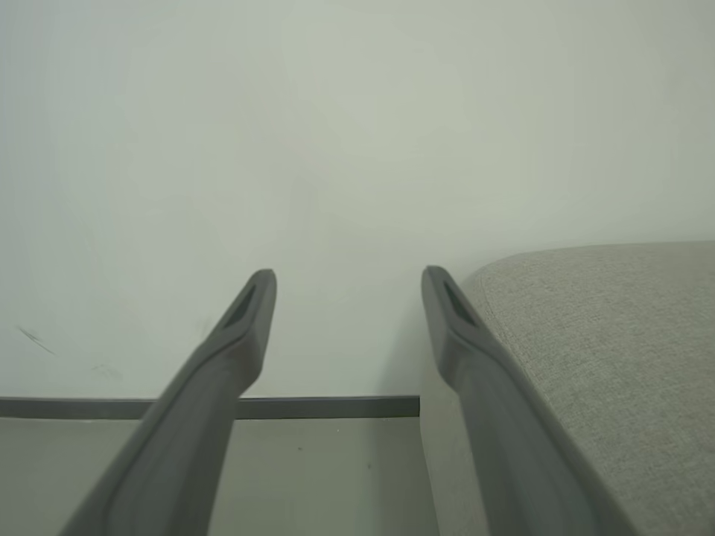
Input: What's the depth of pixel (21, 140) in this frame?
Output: ~0.332 metres
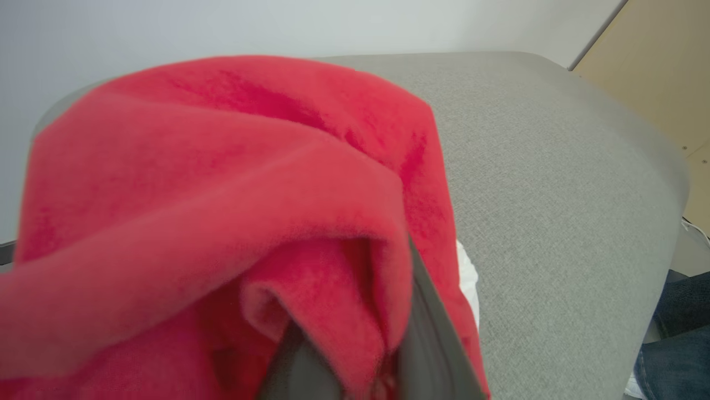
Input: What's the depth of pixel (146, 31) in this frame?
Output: ~0.303 metres
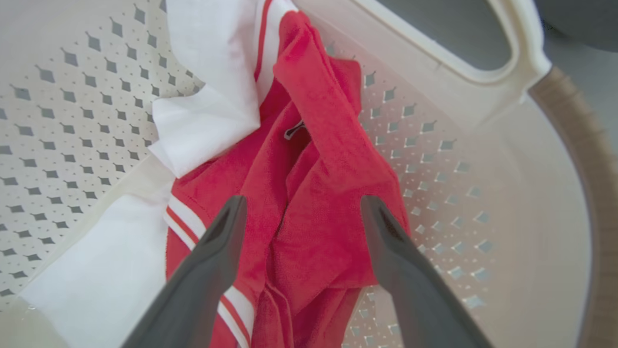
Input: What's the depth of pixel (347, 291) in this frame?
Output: ~0.175 metres
